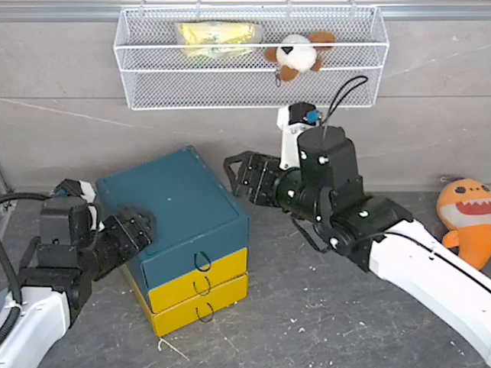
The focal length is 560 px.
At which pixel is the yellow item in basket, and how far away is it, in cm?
(198, 40), 85.5 cm
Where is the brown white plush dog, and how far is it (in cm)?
(295, 55), 87.2 cm
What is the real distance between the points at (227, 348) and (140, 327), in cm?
16.7
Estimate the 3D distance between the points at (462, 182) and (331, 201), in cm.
59.7
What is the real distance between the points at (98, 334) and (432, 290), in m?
0.64
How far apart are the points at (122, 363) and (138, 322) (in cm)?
8.6
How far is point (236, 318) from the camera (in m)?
1.03
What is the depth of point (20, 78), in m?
1.06
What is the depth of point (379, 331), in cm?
101.1
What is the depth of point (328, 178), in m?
0.65
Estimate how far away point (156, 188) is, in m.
0.93
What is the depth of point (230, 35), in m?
0.84
